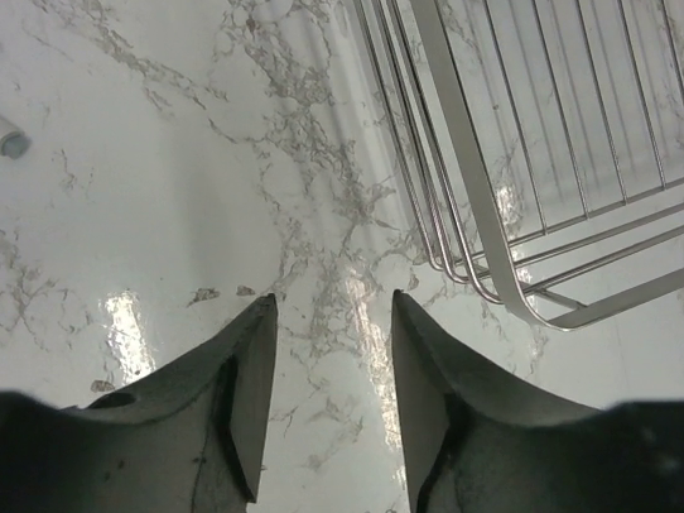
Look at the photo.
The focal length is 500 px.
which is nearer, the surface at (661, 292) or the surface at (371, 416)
The surface at (661, 292)
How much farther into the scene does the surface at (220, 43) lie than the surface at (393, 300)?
8.3 centimetres
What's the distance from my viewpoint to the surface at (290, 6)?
25.2 centimetres
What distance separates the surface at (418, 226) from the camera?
27.6 centimetres
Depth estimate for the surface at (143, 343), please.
23.8 centimetres
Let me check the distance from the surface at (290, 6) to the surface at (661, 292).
21.5 centimetres
